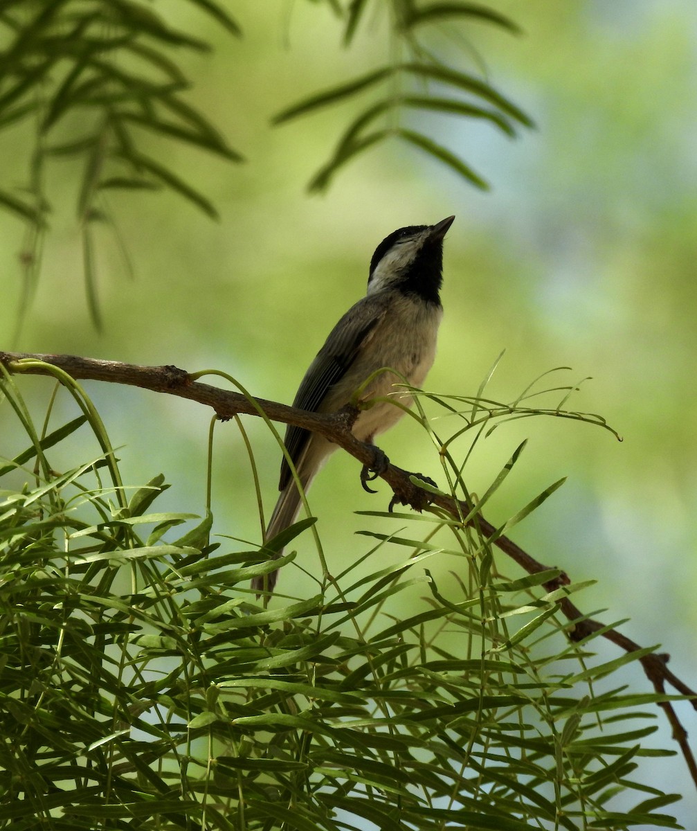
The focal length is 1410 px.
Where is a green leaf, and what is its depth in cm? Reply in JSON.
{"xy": [468, 86], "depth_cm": 33.5}
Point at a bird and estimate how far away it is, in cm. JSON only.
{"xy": [361, 356], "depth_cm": 44.6}
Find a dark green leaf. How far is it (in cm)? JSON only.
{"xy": [333, 95], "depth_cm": 34.6}
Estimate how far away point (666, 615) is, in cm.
58.6
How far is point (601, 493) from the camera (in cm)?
59.1
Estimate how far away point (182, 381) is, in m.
0.28
